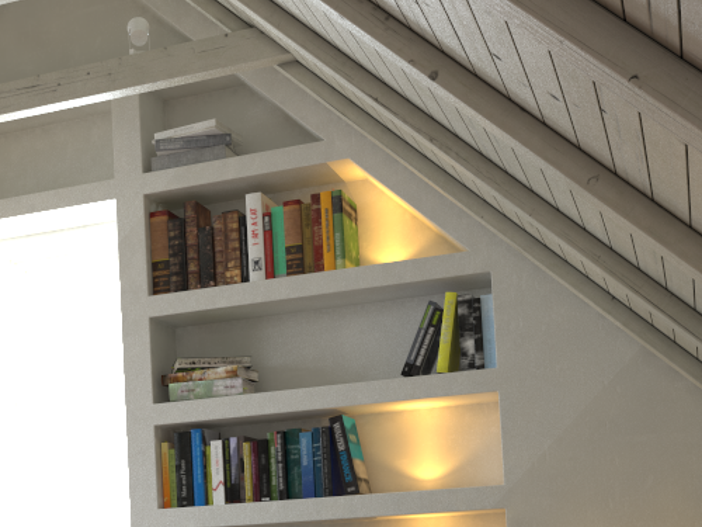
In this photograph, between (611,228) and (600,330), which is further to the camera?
(600,330)

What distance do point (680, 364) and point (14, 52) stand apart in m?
2.58

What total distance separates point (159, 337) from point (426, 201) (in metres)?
0.91

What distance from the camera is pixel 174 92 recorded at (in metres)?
4.07

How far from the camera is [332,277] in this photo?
12.0 ft

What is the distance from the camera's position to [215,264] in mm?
3802

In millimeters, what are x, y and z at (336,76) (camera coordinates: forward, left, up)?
(2611, 35, 366)

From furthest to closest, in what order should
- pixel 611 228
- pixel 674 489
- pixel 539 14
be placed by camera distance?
1. pixel 674 489
2. pixel 611 228
3. pixel 539 14

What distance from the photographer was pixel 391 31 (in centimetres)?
190

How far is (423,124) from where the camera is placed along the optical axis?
250 cm

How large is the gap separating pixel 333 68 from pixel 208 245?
1332 millimetres

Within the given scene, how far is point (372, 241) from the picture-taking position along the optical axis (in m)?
3.85

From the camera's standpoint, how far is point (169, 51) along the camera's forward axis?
333 centimetres

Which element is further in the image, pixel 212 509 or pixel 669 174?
pixel 212 509

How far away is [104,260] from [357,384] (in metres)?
1.13

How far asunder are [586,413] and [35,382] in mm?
1894

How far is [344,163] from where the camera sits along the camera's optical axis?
3751mm

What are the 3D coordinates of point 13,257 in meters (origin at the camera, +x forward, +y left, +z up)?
(4.25, 1.16, 0.03)

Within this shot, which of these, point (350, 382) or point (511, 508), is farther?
point (350, 382)

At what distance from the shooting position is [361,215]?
153 inches

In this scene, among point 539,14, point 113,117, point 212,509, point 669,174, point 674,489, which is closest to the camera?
point 539,14

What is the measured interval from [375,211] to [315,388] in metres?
0.61

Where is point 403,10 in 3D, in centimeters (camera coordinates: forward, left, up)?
(182, -7, 34)
